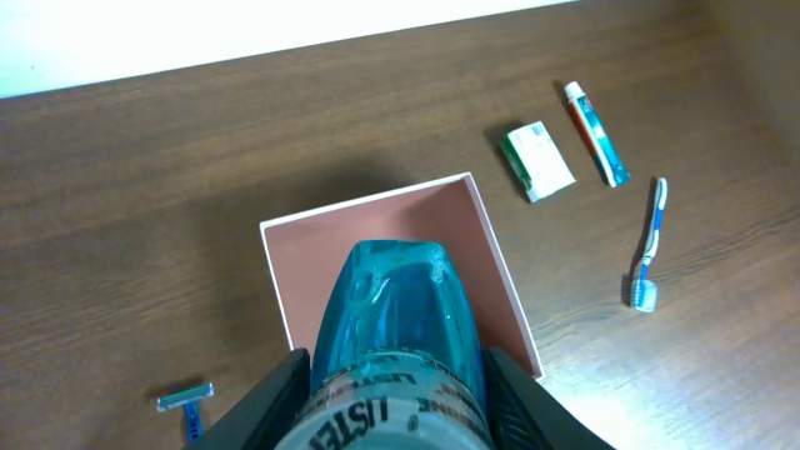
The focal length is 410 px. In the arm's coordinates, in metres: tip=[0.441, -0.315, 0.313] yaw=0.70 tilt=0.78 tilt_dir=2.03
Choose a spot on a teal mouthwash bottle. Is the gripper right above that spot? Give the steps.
Teal mouthwash bottle: at (398, 328)
Going straight down, the gripper lands at: (396, 369)
Offset right in the picture ≈ -0.004 m
Offset up in the picture ≈ 0.009 m
Picture right, in the arm's axes = (cos(yaw), sin(yaw)) = (cos(0.70), sin(0.70)) = (0.765, 0.644)
Picture up, in the arm's axes = (-sin(yaw), cos(yaw)) = (-0.644, 0.765)
Move = offset right · picture right + offset up · picture up = -0.004 · (0.765, 0.644) + 0.009 · (-0.644, 0.765) = (-0.009, 0.004) m
Goal = tip + move = (0.441, -0.315) + (-0.009, 0.004) = (0.432, -0.311) m
Length of the move = √((-0.009)² + 0.004²) = 0.010 m
Lined up (within 0.02 m)? 0.010 < 0.02, so yes
